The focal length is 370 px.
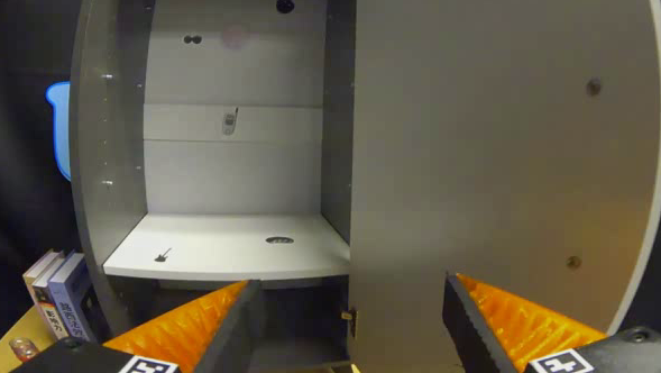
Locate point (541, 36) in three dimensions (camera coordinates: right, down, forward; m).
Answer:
(0.123, -0.093, 0.164)

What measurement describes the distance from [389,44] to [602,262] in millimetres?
314

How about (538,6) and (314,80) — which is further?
(314,80)

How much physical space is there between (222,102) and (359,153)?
12.81 inches

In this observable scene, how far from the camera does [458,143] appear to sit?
0.853 feet

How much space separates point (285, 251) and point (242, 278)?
0.314ft

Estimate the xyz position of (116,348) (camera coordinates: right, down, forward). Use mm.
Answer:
(-68, 64, 90)

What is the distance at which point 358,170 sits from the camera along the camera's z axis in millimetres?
461

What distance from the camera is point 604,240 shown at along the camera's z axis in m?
0.141

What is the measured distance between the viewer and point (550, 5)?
5.91 inches

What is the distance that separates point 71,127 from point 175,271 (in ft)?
0.772

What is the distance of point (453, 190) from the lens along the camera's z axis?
270 millimetres

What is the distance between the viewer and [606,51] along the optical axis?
12.4cm

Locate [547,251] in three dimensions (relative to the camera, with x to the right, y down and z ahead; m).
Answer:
(0.124, 0.049, 0.181)

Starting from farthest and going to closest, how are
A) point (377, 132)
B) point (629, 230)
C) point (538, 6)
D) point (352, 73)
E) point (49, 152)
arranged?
point (49, 152), point (352, 73), point (377, 132), point (538, 6), point (629, 230)

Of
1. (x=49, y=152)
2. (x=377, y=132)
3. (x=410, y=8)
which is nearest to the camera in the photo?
(x=410, y=8)

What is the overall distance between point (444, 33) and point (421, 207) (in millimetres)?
175

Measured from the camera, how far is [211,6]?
57.9cm

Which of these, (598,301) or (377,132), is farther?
(377,132)

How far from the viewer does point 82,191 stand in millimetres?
350

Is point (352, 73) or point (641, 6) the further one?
point (352, 73)

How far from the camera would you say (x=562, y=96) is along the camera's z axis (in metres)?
0.159

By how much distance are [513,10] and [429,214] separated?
200mm
